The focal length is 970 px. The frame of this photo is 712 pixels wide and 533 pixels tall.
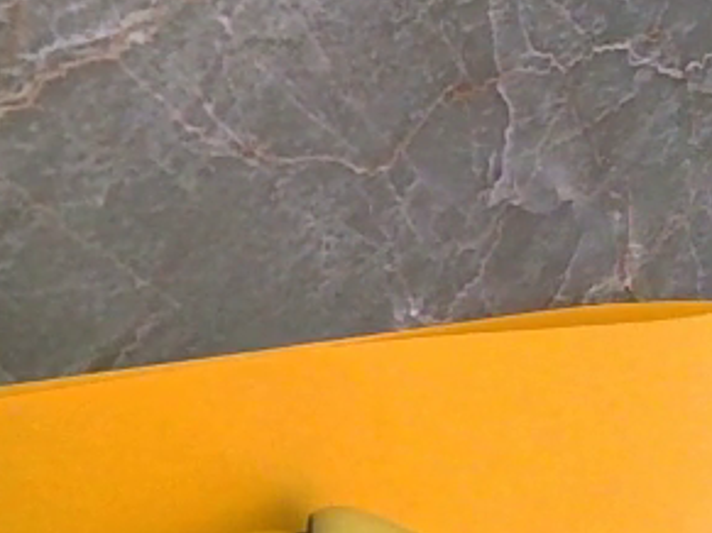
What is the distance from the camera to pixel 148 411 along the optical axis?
8.2 cm

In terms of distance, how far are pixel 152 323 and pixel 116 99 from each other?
19 mm

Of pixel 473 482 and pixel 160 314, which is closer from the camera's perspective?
pixel 160 314

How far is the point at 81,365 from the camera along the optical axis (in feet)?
0.257

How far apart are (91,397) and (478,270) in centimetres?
4.4

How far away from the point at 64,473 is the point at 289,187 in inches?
1.23

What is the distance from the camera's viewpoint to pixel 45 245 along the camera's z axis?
7.4 centimetres

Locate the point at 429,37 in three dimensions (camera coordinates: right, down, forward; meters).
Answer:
(0.007, -0.022, 0.094)

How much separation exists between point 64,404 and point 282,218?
25 millimetres

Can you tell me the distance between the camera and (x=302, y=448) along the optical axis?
3.61 inches

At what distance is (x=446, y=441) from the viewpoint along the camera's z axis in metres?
0.102

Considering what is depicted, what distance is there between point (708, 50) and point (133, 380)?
0.272 ft

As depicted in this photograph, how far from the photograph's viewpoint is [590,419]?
0.114m

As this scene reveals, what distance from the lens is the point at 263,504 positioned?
9.0cm

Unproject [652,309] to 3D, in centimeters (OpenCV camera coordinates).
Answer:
(3.6, 0.5, 12.1)

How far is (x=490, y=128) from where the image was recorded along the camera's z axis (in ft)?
0.331

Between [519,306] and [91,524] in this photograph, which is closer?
[91,524]

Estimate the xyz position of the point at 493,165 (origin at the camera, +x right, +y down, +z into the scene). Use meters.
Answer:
(0.014, -0.011, 0.102)

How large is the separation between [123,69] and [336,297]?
30 millimetres

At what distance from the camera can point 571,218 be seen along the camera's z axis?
111 millimetres

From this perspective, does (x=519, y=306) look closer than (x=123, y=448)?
No
